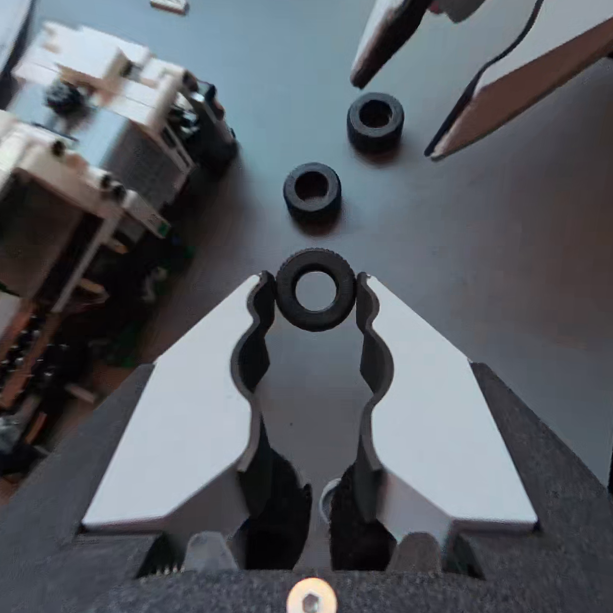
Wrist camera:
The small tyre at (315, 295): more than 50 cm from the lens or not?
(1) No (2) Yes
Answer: (1) No
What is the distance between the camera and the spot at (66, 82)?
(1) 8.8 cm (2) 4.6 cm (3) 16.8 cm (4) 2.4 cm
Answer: (3) 16.8 cm
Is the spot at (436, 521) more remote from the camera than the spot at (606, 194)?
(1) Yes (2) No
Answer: (2) No
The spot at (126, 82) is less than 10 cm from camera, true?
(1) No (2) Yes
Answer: (1) No
